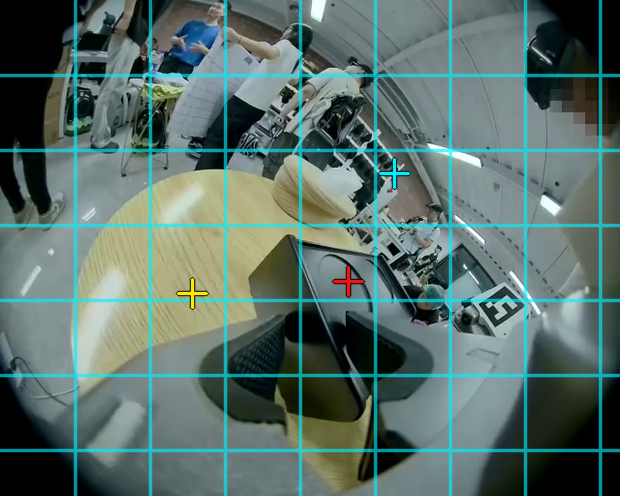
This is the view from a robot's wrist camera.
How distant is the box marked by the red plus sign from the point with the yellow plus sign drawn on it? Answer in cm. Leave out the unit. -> 14.8
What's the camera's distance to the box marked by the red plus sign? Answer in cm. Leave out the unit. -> 12.8
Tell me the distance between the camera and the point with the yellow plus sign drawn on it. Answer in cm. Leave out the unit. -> 11.4
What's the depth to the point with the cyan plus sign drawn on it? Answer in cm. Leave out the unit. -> 322.3
